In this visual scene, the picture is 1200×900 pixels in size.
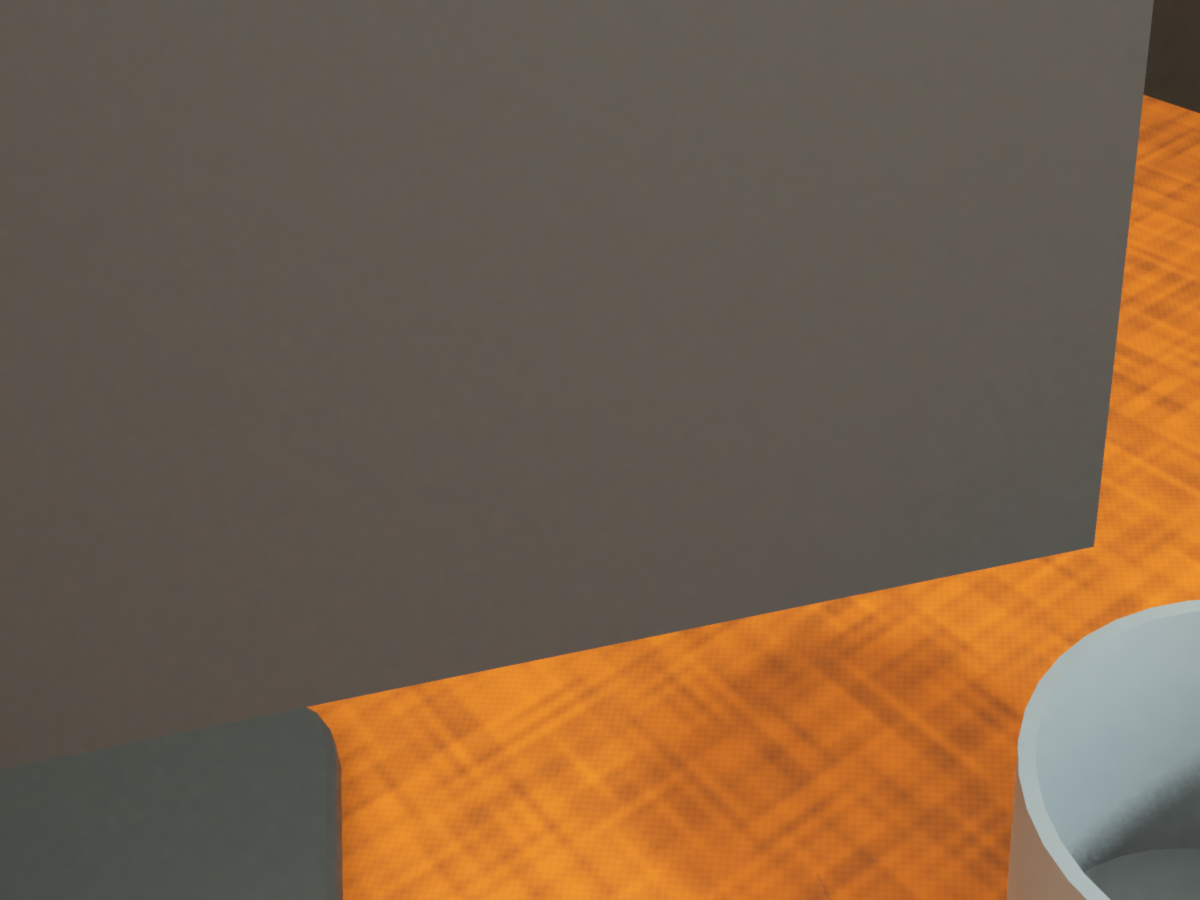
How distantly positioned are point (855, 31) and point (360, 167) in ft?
0.239

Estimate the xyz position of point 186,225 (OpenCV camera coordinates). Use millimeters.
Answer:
(-59, -32, 207)

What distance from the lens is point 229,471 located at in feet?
0.767

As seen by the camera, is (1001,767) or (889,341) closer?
(889,341)

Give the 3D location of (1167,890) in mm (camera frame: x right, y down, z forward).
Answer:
(123, 95, 312)

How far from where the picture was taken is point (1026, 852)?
0.250 meters

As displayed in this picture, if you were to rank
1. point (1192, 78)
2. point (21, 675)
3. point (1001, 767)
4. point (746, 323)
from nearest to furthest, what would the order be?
point (746, 323) → point (21, 675) → point (1001, 767) → point (1192, 78)

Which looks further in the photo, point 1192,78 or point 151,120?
point 1192,78

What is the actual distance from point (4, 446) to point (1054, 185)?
0.169 m

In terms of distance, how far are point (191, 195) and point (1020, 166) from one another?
0.124 meters

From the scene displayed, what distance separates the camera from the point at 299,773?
36.2cm

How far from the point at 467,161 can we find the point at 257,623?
95 mm

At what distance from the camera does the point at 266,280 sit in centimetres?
21.4

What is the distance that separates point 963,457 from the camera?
25.6 cm

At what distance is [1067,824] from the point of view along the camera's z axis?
0.990 feet

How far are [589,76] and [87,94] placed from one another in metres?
0.068

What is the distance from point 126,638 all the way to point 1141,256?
15.45 inches

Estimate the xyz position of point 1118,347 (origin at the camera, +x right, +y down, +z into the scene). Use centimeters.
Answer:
(17.0, -3.4, 47.3)

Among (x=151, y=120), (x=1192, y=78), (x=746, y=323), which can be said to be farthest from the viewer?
(x=1192, y=78)

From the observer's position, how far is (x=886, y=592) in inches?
15.71

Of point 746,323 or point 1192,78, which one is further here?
point 1192,78

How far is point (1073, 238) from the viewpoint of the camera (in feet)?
0.760

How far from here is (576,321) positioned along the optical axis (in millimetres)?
227
